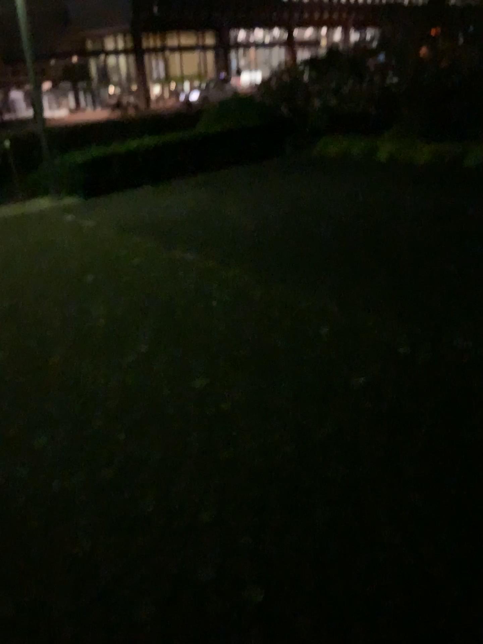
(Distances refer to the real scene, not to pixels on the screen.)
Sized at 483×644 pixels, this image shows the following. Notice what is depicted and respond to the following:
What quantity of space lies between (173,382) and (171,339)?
0.55 m

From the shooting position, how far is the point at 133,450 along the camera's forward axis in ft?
8.70

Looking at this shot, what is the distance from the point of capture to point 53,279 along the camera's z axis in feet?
16.3

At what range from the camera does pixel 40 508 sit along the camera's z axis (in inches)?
92.2

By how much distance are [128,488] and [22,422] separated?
2.81 feet

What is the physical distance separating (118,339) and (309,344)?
1.30m

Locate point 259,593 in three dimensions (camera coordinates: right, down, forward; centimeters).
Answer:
(7, 97, 190)

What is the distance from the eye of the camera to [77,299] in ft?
14.6

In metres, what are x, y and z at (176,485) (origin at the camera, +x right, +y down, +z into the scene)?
(-0.28, 0.75, 2.41)

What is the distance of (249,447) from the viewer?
2609 mm

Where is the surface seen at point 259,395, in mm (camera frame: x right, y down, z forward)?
(103, 441, 3006)

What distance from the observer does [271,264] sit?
16.1 feet

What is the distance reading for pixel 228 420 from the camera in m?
2.82

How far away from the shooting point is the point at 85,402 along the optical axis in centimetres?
305

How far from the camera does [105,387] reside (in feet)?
10.4
